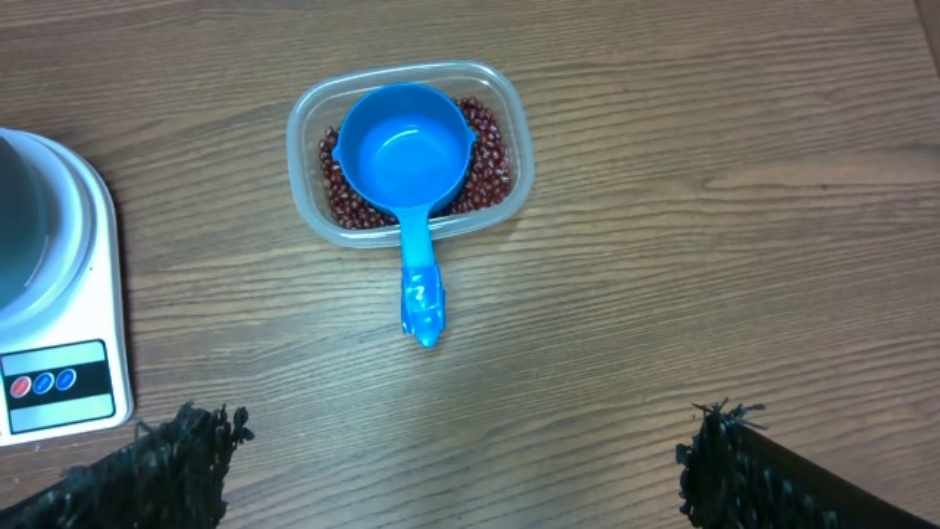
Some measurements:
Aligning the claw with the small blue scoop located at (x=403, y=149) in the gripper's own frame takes 4.9 cm left and 0.0 cm up.
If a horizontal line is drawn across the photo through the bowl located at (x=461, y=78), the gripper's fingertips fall below it.
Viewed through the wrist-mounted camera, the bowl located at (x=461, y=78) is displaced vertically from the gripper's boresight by 5.0 cm up.
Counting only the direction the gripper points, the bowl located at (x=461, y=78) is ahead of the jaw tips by 28.7 cm.
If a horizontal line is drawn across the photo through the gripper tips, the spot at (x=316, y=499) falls below it.
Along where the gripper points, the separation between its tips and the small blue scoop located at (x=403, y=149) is 28.7 cm.
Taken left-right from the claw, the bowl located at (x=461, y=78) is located 0.5 cm left.
